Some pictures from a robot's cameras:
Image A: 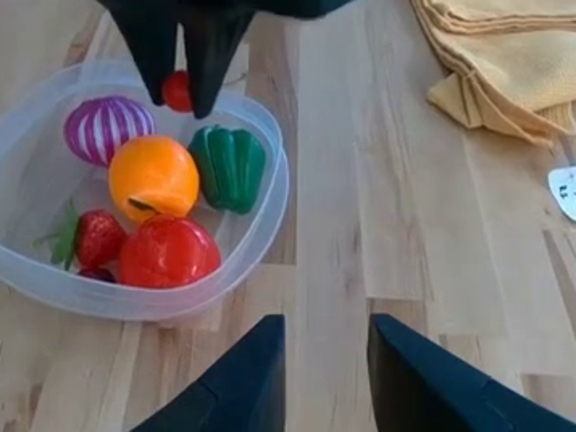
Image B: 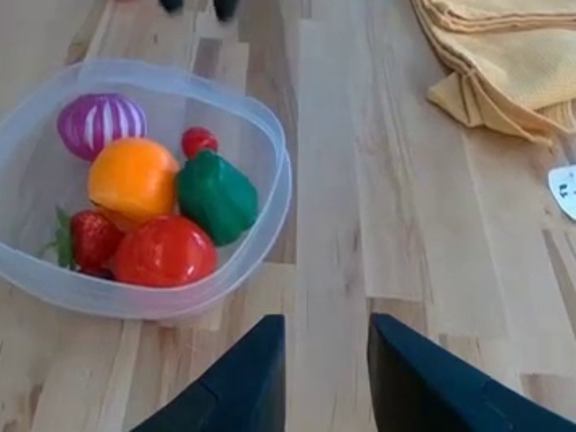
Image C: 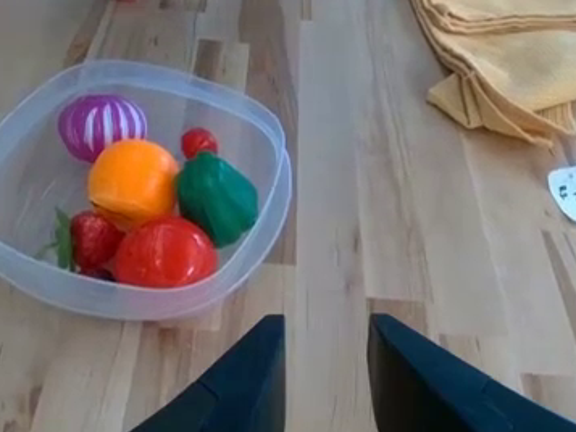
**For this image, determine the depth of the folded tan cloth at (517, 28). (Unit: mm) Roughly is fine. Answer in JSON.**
{"answer_mm": 527}

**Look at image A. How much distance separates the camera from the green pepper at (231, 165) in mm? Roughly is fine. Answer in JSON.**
{"answer_mm": 326}

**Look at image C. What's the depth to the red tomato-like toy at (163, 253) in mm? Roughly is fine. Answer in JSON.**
{"answer_mm": 275}

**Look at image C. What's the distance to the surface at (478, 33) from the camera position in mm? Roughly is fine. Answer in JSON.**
{"answer_mm": 517}

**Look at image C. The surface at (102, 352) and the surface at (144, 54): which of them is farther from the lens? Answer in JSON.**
{"answer": "surface at (144, 54)"}

